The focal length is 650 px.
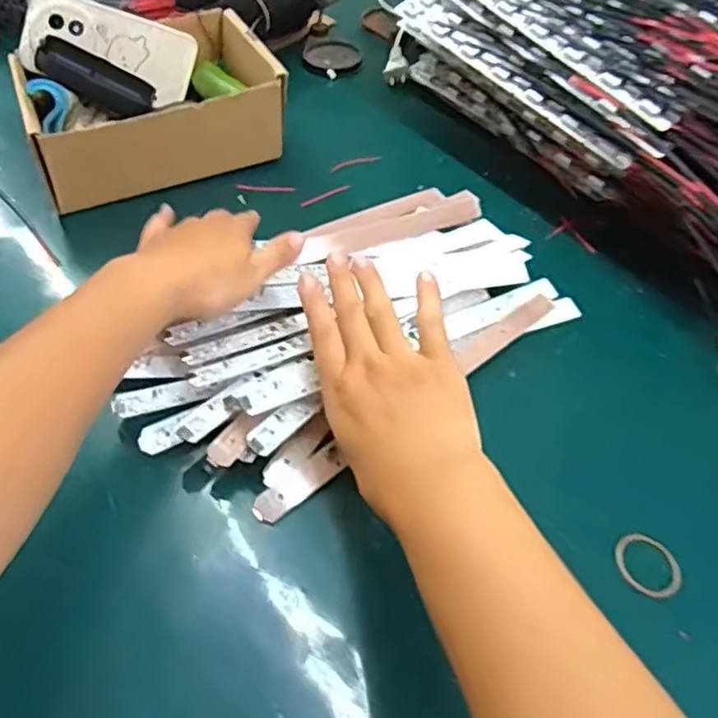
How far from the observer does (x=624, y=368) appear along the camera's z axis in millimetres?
529

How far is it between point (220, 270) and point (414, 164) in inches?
11.71

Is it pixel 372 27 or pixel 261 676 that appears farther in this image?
pixel 372 27

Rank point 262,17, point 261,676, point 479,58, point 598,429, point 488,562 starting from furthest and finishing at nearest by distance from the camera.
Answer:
point 262,17 > point 479,58 > point 598,429 > point 261,676 > point 488,562

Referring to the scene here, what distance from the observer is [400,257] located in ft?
1.71

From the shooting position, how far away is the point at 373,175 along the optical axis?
608mm

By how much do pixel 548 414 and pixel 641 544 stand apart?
91mm

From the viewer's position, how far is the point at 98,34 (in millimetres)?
565

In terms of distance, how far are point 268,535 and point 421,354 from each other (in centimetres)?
14.3

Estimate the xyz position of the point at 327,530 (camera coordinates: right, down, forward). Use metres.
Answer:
(-0.022, 0.101, 0.425)

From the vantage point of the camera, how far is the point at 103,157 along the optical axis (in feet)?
1.66

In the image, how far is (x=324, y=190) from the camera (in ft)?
1.93

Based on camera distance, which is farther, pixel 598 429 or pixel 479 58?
pixel 479 58

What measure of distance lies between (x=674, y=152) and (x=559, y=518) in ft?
0.90

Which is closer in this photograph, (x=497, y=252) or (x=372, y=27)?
(x=497, y=252)

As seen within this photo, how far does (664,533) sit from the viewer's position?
455mm

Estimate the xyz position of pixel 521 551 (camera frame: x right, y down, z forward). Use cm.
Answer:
(6.1, 7.3, 28.9)

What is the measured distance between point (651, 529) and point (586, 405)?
0.284 feet

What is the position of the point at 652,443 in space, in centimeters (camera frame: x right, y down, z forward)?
(19.2, 5.1, 49.4)

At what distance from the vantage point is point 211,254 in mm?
401

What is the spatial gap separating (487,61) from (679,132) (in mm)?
157

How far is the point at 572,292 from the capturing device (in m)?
0.56

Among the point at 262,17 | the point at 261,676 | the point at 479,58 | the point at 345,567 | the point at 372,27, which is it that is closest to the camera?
the point at 261,676
